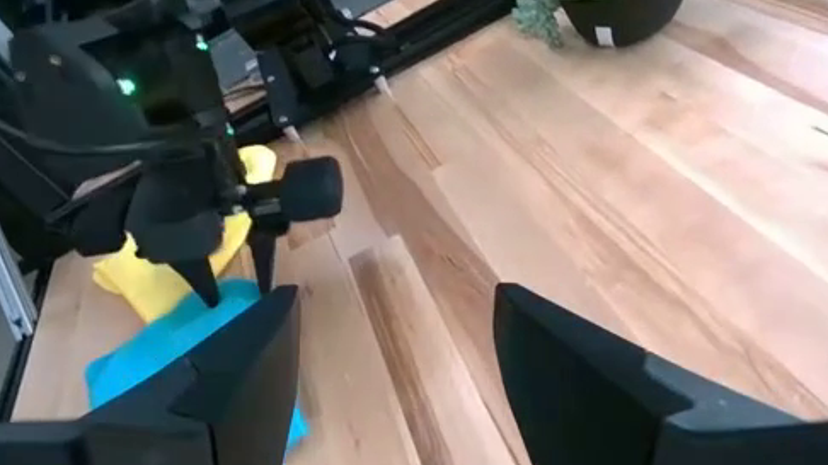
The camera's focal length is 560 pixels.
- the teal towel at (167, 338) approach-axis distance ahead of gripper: 25.2 centimeters
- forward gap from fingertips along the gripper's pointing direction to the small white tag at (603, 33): 38.3 centimeters
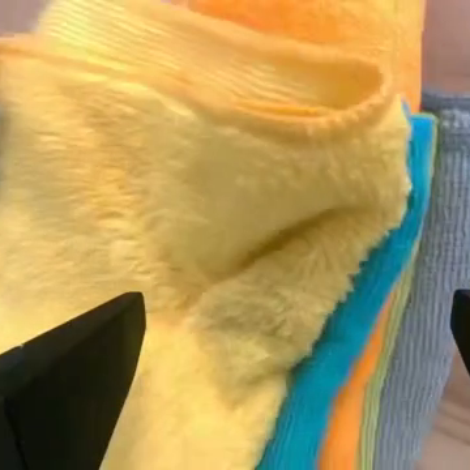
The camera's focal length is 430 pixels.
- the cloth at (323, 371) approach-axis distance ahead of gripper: 2.0 centimeters
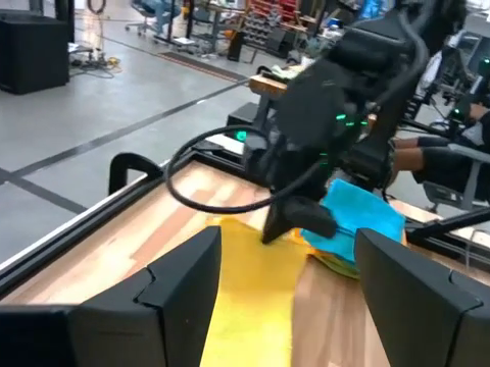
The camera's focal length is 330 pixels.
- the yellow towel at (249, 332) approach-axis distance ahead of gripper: 20.8 centimeters
